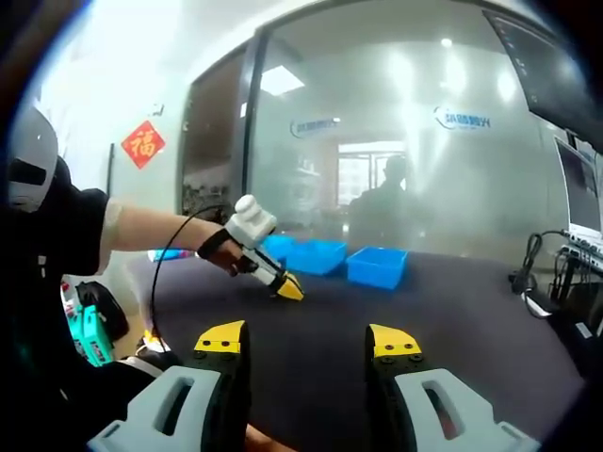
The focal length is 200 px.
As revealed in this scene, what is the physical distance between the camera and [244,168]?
0.993 metres

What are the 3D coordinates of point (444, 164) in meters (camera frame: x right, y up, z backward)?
(0.478, 0.248, -0.576)

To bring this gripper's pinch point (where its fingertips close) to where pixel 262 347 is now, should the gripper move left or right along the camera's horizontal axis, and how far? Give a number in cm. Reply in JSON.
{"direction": "left", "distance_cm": 7.2}

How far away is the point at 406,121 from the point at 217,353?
2.716ft

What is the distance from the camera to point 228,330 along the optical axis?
0.090 metres

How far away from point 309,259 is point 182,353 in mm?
348

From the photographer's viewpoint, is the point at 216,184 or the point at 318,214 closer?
the point at 318,214

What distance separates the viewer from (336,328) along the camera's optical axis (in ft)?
0.839

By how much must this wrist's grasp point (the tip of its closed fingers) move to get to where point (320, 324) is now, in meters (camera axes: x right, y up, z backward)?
(0.002, -0.076, -0.138)

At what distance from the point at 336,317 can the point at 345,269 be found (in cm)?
23.1

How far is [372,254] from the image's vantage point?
52.5 cm

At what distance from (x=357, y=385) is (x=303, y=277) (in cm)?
31.2

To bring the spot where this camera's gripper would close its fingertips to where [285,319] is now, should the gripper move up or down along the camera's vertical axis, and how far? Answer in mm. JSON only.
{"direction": "down", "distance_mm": 75}

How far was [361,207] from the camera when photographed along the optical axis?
762 millimetres

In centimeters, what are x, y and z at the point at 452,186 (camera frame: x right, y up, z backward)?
(50.5, 16.5, -57.5)

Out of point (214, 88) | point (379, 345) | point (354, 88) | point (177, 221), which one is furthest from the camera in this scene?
point (214, 88)

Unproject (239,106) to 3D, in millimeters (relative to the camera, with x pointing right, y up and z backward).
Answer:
(-421, 739, -947)

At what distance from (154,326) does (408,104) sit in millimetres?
968

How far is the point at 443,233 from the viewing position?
2.025 ft

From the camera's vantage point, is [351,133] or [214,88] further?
[214,88]

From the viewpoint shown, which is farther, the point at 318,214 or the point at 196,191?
the point at 196,191

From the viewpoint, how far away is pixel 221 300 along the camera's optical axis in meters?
0.321

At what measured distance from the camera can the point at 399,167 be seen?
0.664 m

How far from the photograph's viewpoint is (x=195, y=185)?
141.4 cm

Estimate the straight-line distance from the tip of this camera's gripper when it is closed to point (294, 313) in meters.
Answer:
0.187

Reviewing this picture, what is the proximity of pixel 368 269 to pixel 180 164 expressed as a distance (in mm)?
1813

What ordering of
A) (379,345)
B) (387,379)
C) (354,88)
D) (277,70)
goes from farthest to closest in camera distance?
(277,70) > (354,88) > (379,345) > (387,379)
